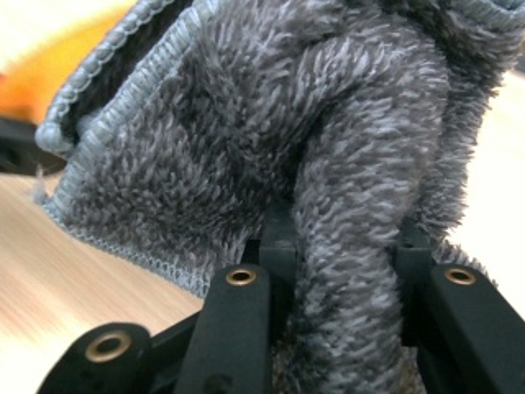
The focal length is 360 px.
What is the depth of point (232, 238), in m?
0.110
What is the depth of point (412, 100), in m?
0.077
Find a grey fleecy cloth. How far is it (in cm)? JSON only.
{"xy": [238, 104], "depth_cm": 8.0}
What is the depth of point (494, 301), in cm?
6.4
